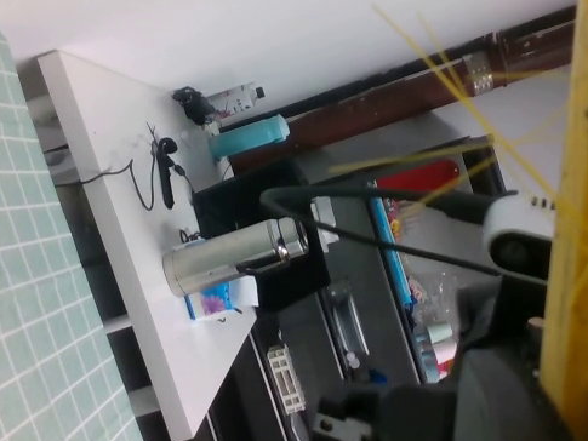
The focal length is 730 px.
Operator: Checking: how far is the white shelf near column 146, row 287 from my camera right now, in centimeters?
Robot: 111.9 centimeters
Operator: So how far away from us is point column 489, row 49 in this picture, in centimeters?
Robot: 277.1 centimeters
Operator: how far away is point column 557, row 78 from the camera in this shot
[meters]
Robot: 2.873 meters
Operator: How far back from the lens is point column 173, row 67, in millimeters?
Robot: 1505 millimeters
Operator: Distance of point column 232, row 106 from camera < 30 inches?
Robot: No
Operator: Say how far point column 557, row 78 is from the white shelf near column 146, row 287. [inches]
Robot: 88.5 inches
